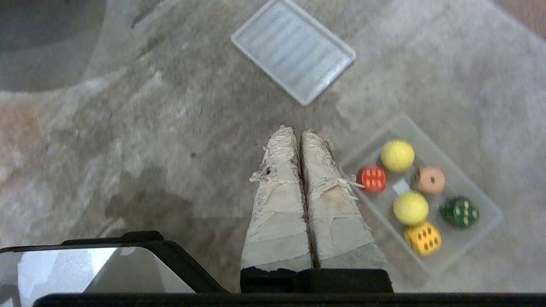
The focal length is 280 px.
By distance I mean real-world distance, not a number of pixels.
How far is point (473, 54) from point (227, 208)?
666 mm

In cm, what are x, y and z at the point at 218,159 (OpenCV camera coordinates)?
(-12.8, 1.1, 63.7)

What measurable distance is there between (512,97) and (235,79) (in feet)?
2.059

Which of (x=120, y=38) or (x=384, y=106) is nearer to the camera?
(x=384, y=106)

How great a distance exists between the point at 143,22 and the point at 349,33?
54.1cm

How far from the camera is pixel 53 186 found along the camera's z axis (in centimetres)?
66.8

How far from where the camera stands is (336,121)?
0.624 metres

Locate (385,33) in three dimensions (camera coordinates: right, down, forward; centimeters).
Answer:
(26.9, -29.2, 65.4)

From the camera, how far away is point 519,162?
56.9cm

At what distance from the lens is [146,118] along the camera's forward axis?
0.676 meters

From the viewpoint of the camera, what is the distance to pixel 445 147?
1.934ft

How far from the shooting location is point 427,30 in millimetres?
646

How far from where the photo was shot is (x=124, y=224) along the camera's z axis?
632 mm

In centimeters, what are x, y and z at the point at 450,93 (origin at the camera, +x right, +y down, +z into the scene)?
(39.7, -13.8, 61.1)

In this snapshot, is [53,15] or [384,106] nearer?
[384,106]

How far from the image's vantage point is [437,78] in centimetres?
62.0

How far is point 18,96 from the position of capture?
0.729m

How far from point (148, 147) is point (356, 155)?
1.603 feet

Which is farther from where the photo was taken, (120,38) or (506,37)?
(120,38)

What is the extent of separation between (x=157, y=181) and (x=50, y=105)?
1.228 ft

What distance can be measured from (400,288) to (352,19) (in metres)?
0.618
